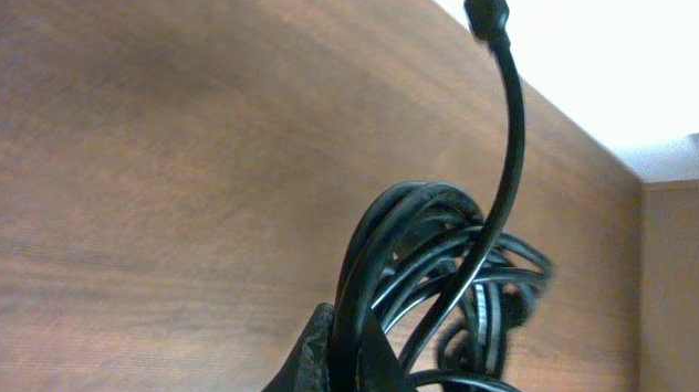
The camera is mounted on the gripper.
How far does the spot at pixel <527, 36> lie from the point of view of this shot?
19.2 inches
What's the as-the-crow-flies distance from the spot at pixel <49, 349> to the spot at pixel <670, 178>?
43.6 inches
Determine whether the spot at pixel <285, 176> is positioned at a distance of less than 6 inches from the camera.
No
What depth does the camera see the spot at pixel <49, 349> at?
8.7 inches
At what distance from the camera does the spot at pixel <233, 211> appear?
11.6 inches
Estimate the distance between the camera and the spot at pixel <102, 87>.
9.8 inches
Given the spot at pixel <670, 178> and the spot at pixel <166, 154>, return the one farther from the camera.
The spot at pixel <670, 178>
